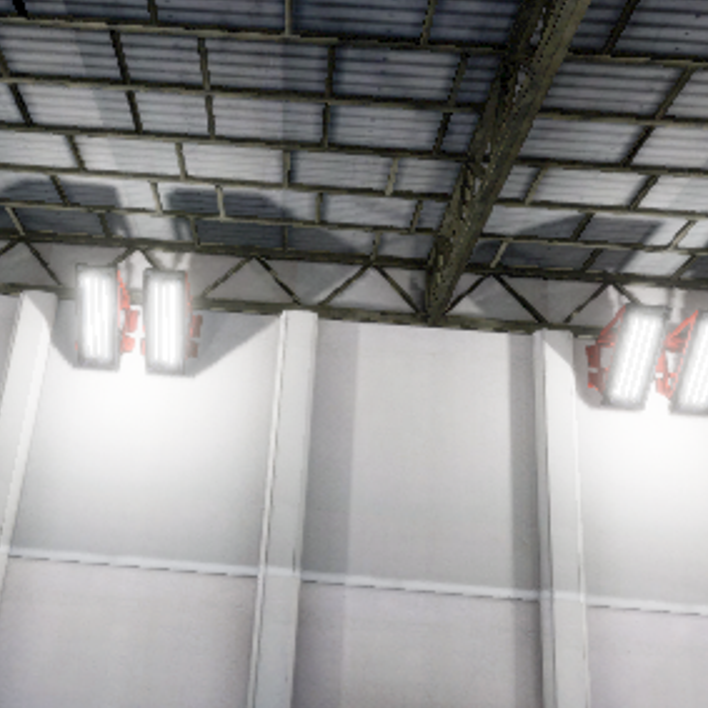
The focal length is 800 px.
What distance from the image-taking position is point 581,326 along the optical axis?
12.9 m

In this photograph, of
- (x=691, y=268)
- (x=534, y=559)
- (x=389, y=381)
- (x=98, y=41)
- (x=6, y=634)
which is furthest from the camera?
(x=691, y=268)

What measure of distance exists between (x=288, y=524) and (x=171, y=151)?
17.5 ft

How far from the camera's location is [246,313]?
12477 mm

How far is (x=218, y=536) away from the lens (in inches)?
440

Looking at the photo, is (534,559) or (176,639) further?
(534,559)

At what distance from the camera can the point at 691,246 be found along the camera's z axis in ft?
41.0

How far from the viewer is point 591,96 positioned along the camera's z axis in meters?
9.46

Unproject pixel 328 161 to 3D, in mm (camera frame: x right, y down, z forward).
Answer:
(-385, -2539, 10717)

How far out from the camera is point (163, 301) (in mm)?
11420

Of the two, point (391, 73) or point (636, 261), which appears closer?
point (391, 73)

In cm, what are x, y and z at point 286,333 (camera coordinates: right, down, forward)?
(-108, -28, 1216)

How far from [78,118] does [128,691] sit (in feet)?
24.7

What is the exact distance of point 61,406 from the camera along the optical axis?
38.2 feet

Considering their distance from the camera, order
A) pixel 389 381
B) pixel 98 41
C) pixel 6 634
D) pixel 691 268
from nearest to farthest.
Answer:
1. pixel 98 41
2. pixel 6 634
3. pixel 389 381
4. pixel 691 268

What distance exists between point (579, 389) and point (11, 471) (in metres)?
8.49

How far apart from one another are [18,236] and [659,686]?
11.5m

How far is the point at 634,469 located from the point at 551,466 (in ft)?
4.27

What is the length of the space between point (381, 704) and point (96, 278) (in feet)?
23.2

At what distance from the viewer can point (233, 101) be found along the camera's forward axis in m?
9.63

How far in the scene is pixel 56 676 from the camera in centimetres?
1027

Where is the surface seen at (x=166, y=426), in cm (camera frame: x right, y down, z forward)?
(-284, 110, 1168)

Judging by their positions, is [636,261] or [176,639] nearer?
[176,639]
